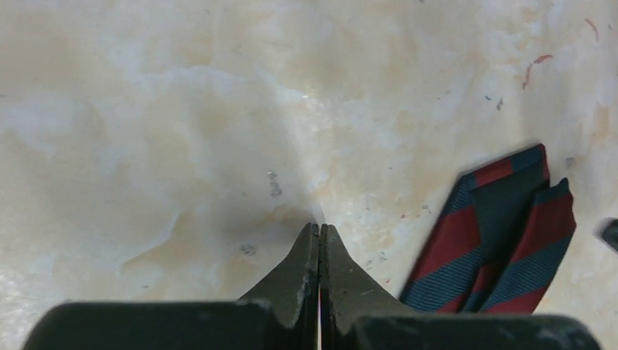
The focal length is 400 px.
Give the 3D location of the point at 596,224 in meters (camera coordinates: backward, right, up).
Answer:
(-0.212, 0.159, -0.028)

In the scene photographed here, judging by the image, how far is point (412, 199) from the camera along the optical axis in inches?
6.59

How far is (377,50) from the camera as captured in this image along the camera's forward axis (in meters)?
0.151

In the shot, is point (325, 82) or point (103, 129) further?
point (325, 82)

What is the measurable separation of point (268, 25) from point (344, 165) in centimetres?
5.7

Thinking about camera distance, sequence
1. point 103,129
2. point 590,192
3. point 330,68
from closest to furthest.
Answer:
point 103,129 < point 330,68 < point 590,192

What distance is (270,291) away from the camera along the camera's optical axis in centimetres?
8.4

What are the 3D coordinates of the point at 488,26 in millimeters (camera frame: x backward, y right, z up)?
(-166, 76, 63)

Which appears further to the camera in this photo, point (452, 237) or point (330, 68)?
point (452, 237)

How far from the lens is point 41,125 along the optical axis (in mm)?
118

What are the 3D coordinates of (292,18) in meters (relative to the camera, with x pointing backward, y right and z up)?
(-0.138, -0.006, 0.054)

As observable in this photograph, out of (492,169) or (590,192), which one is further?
(590,192)

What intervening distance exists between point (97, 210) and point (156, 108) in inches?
1.47

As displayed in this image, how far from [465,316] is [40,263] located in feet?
0.439

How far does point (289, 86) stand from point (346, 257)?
6.5 cm

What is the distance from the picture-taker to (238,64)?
13.4 centimetres

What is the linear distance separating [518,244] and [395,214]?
0.066 metres

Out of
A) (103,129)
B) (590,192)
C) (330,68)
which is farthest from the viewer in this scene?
(590,192)

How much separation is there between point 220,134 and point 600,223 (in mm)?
211

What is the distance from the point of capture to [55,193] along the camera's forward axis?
122 millimetres

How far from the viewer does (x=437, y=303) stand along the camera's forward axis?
177 millimetres

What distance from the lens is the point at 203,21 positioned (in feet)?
0.422

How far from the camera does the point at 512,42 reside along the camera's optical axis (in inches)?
6.76
